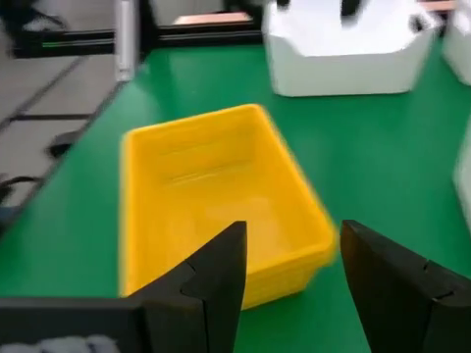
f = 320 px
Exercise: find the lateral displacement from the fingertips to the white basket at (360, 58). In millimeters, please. 99 mm to the right
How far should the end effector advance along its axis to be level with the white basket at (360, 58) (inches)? 11.1 in
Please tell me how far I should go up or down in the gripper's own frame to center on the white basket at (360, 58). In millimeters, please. 58 mm up
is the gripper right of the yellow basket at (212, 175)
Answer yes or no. Yes
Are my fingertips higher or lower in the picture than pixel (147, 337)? Higher
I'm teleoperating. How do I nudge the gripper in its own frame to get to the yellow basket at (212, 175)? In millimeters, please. 59 mm to the left, 48 mm down, 189 mm forward
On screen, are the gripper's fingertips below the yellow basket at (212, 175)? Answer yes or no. Yes
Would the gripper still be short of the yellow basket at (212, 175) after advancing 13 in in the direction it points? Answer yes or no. No
